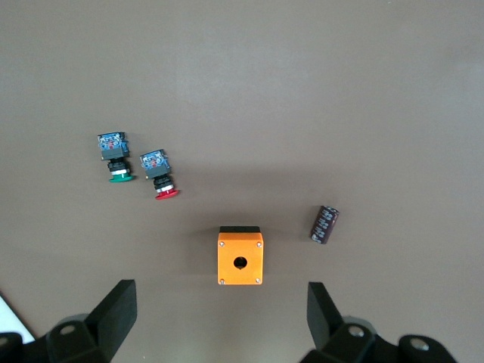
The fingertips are 34.4 cm off the table.
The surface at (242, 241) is 6.1 cm above the table.
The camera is 49.0 cm above the table.
